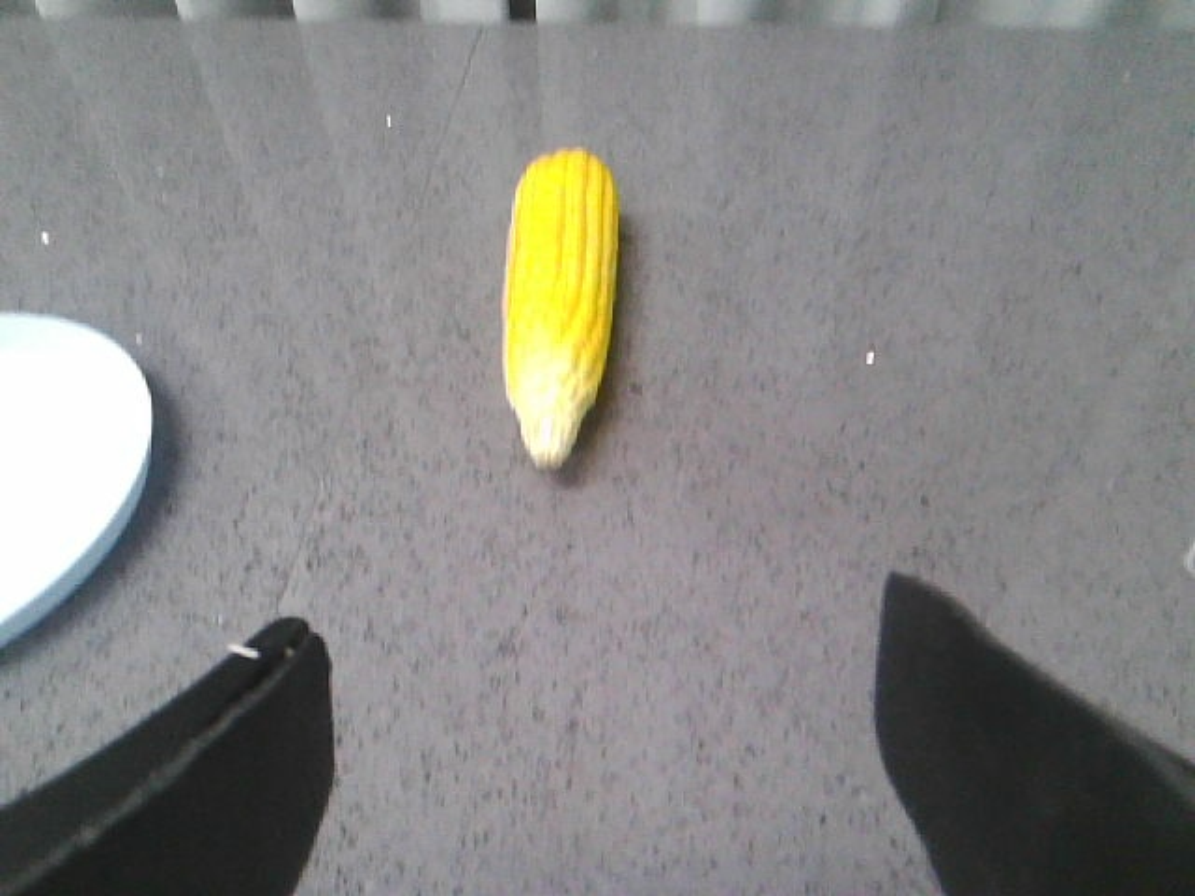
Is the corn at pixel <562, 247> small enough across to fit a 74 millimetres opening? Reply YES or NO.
YES
